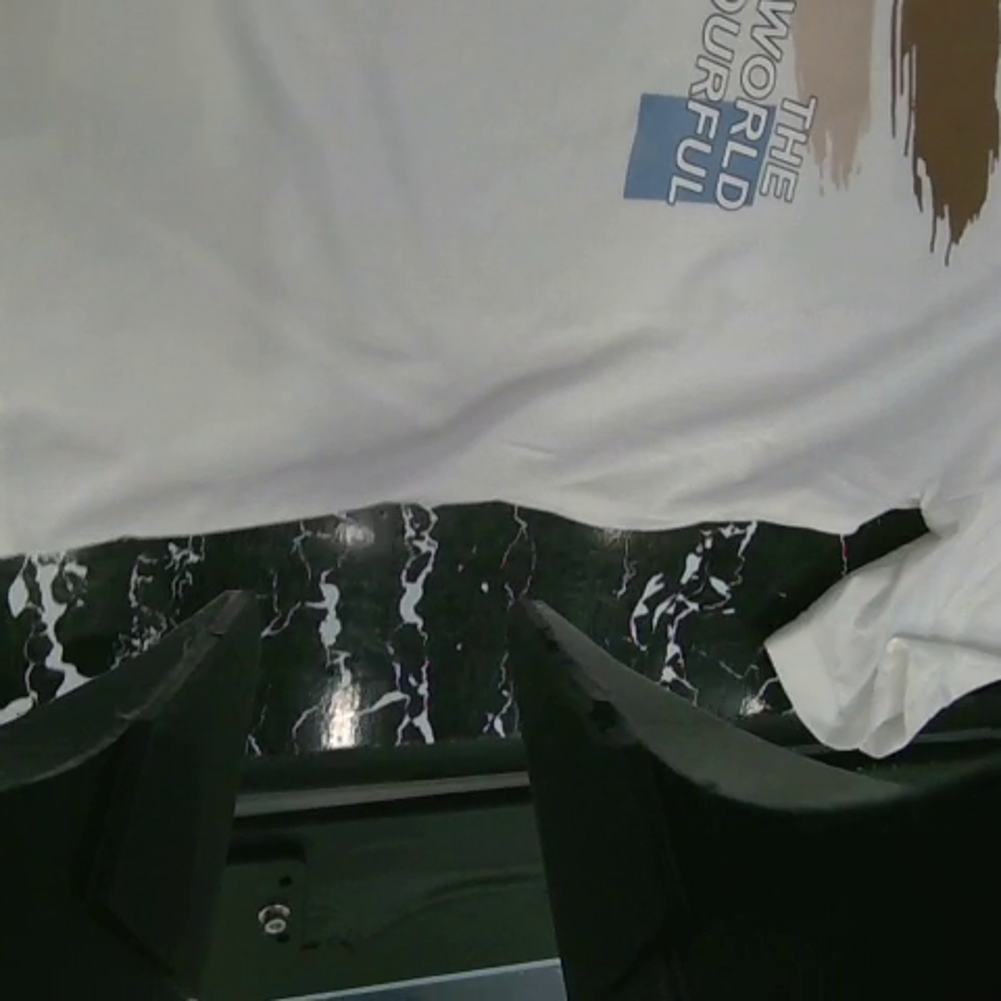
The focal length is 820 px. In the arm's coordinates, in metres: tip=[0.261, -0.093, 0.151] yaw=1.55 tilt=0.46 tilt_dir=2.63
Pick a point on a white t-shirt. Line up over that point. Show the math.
White t-shirt: at (222, 261)
Where the gripper would land: (294, 382)
Error right in the picture ≈ -0.021 m
Error up in the picture ≈ 0.040 m
Picture right, in the arm's axes = (cos(yaw), sin(yaw)) = (cos(1.55), sin(1.55)) = (0.021, 1.000)
Picture up, in the arm's axes = (-sin(yaw), cos(yaw)) = (-1.000, 0.021)
Move = error right × picture right + error up × picture up = -0.021 × (0.021, 1.000) + 0.040 × (-1.000, 0.021) = (-0.040, -0.020) m
New position = tip + move = (0.261, -0.093) + (-0.040, -0.020) = (0.221, -0.113) m
Distance to move = √((-0.040)² + (-0.020)²) = 0.045 m
Lined up already (within 0.02 m)? 0.045 ≥ 0.02, so no
